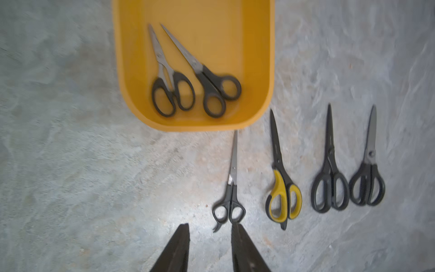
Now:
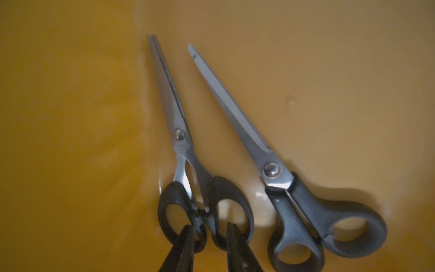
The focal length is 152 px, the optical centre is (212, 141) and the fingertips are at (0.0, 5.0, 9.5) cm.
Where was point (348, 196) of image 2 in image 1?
[225, 74]
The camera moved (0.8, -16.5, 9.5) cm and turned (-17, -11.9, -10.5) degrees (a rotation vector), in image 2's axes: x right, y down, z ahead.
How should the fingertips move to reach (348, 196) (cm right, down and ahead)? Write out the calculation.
In image 1: (225, 74)
Lens distortion: small, but non-square pixels can throw off triangulation
Depth: about 8.5 cm
Right of the camera: about 7.6 cm
Down from the camera: about 2.9 cm
Offset = (right, down, depth) - fingertips = (7.6, 2.9, 8.5) - (0.0, 5.0, 9.5) = (7.6, -2.1, -1.0) cm
Between the fingers? no
